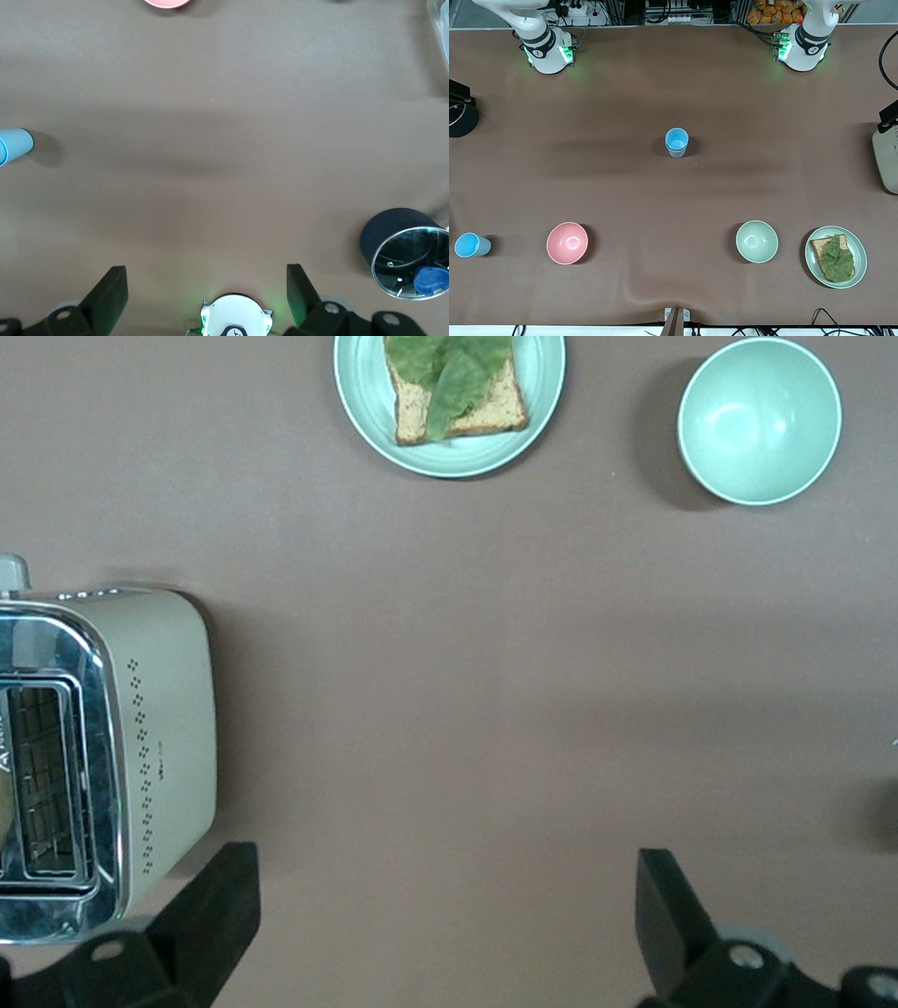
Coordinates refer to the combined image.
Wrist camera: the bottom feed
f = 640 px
Question: Would the pale green bowl located at column 760, row 419 go between two walls 70mm apart? Write 1 for yes and 0 for no.
Answer: 0

Question: what is distance of the pale green bowl located at column 760, row 419 to the camera
In millimeters, please.
Answer: roughly 567mm

